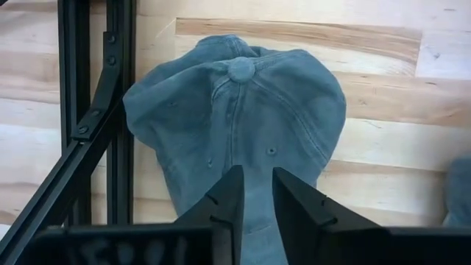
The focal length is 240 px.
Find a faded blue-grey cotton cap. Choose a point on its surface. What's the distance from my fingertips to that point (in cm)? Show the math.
Where the fingertips would meet: at (259, 175), depth ≈ 11.0 cm
Faded blue-grey cotton cap: at (243, 126), depth ≈ 19.1 cm
Forward = object depth - fingertip depth = 19.1 - 11.0 = 8.1 cm
Right of the fingertips ≈ -0.6 cm
Down from the fingertips ≈ -2.5 cm
Straight-line distance = sqrt(forward^2 + right^2 + down^2) = sqrt(8.1^2 + (-0.6)^2 + (-2.5)^2) = 8.5 cm
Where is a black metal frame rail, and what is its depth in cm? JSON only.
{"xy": [88, 126], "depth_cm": 23.0}
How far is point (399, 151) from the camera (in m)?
0.253
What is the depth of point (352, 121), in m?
0.253
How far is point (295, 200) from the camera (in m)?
0.074
